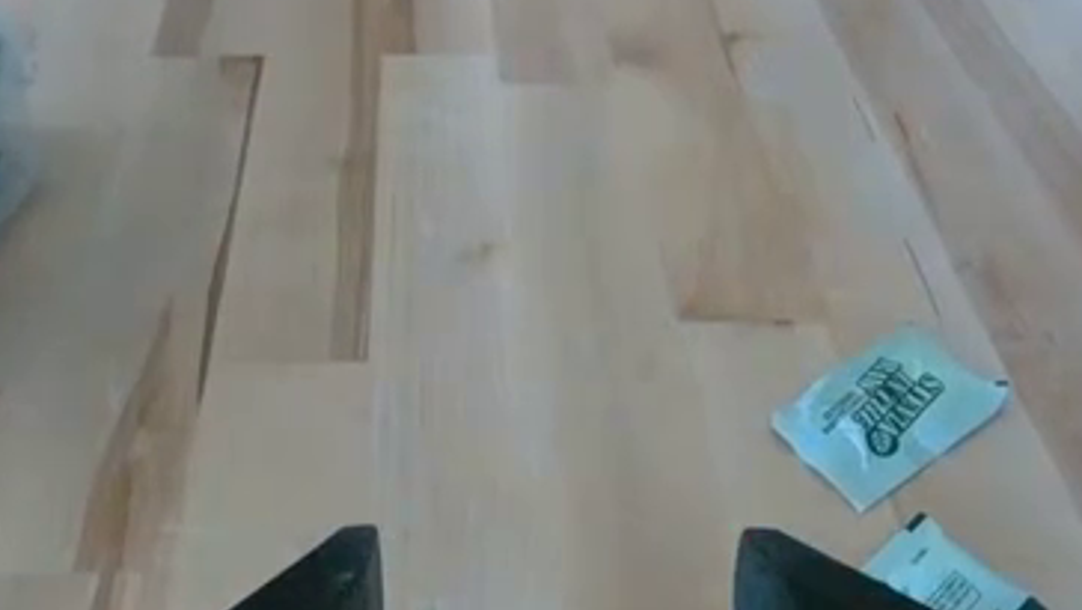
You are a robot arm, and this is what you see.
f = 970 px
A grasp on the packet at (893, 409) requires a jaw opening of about 0.034 m.
